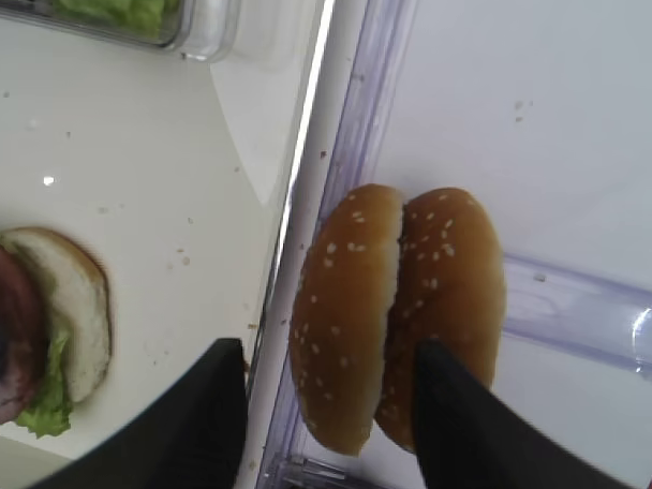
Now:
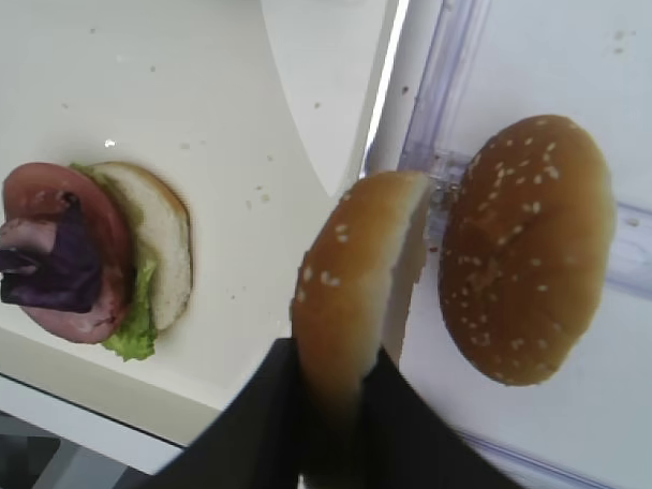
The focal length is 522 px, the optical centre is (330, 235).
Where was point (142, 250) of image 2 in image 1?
[54, 320]
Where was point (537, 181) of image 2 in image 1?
[435, 258]
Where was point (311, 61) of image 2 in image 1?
[228, 127]
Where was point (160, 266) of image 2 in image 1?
[74, 335]
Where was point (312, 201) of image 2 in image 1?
[234, 263]
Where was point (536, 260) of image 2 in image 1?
[435, 335]
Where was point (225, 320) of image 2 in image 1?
[148, 387]
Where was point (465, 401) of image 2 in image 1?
[396, 461]
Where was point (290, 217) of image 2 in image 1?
[212, 280]
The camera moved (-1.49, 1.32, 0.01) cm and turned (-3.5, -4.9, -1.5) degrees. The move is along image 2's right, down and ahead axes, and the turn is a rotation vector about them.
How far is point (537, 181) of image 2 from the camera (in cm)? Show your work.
In image 1: (435, 258)
Lens distortion: small
Without the rotation = (435, 258) rotated by (3.5, 4.9, 1.5) degrees = (482, 230)
Shift in x = 482 - 537 = -55 px
Pixels from centre = 482 - 330 = 152 px
Depth = (focal length · move right - pixels from centre · move ahead) / shift = (522 · (-1.49) - 152 · 0.01) / (-55) = (-777.78 - 1.52) / (-55) = -779.3 / (-55) = 14.2 cm
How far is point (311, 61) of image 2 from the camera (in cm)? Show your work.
In image 1: (228, 127)
Lens distortion: small
Without the rotation = (228, 127) rotated by (3.5, 4.9, 1.5) degrees = (276, 93)
Shift in x = 276 - 311 = -35 px
Pixels from centre = 276 - 330 = -54 px
Depth = (focal length · move right - pixels from centre · move ahead) / shift = (522 · (-1.49) - (-54) · 0.01) / (-35) = (-777.78 - (-0.54)) / (-35) = -777.24 / (-35) = 22.2 cm
